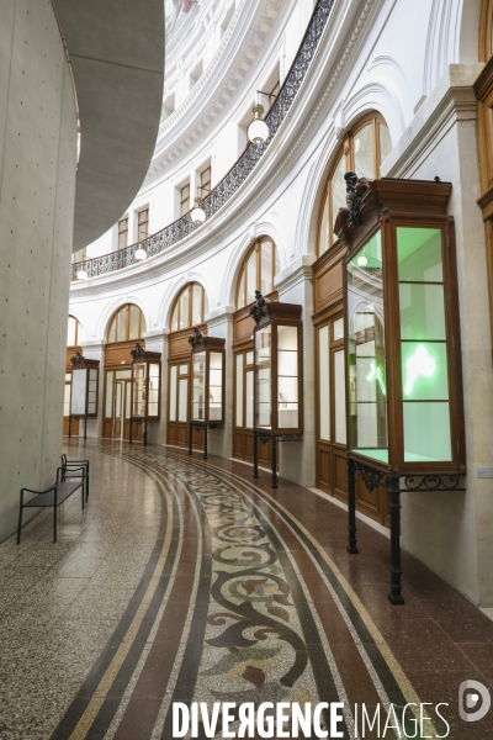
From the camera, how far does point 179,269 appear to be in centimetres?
1416

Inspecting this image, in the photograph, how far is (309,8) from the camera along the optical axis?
8.29 m

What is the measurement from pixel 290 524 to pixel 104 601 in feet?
8.48

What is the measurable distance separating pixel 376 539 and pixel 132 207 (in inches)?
635

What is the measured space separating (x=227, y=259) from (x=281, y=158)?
141 inches

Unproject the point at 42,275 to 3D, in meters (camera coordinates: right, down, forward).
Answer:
(-2.58, -1.19, 5.28)

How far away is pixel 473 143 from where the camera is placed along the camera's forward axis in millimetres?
3342

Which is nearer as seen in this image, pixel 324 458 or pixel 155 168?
pixel 324 458

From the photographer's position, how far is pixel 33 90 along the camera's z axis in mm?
4641

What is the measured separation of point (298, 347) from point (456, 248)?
437 cm

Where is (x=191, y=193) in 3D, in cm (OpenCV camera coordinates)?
(-189, -609, 1436)

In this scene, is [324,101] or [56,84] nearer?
[56,84]

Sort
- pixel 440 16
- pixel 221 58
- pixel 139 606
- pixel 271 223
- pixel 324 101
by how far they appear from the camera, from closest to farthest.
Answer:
pixel 139 606 < pixel 440 16 < pixel 324 101 < pixel 271 223 < pixel 221 58

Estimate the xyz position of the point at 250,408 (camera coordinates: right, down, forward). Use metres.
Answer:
(0.11, 0.96, 10.31)

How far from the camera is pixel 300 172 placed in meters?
7.94

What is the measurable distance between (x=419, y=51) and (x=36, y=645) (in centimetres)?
591

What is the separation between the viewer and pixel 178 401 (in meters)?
14.0

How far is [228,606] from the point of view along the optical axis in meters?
3.05

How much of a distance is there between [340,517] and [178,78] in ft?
53.3

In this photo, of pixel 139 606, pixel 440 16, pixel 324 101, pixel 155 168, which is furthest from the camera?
pixel 155 168

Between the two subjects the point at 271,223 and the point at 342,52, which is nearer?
the point at 342,52

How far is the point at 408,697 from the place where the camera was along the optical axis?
211 cm

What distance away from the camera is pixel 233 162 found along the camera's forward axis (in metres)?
11.7
